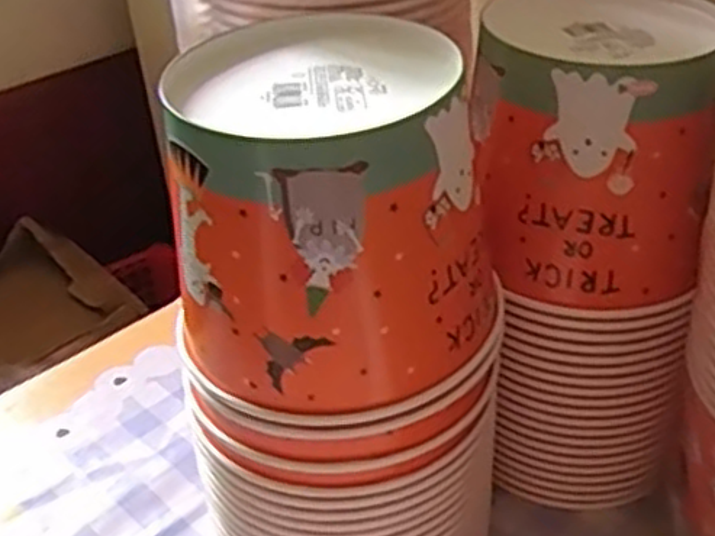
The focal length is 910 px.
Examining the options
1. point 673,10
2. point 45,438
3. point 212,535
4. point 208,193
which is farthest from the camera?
point 45,438

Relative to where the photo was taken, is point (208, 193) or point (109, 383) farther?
point (109, 383)

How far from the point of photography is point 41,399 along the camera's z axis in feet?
2.173

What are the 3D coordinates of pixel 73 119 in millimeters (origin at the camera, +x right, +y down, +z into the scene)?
(-342, -181, 1122)

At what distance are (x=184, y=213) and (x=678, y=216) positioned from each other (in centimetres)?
24.8

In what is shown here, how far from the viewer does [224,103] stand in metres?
0.404

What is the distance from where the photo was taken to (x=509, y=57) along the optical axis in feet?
1.546

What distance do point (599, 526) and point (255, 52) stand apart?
344 millimetres

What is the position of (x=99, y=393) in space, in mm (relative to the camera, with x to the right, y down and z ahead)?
(-185, 90, 672)

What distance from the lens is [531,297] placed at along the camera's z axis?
0.487 m

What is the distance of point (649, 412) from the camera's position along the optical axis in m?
0.528

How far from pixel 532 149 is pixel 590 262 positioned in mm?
68

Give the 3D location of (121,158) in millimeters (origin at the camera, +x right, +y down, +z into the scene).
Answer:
(-304, -142, 1196)

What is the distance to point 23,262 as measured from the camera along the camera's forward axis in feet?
3.673

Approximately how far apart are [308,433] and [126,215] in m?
0.891

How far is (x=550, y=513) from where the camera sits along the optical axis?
55.7 cm

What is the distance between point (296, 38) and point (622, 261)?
202 mm

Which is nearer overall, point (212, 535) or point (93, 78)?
point (212, 535)

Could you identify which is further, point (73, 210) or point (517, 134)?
point (73, 210)

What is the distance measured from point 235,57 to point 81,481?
317 mm

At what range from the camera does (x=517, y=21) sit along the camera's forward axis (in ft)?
1.604

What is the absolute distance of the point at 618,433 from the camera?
0.537 m

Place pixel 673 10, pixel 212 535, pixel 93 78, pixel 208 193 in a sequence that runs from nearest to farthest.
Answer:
pixel 208 193
pixel 673 10
pixel 212 535
pixel 93 78
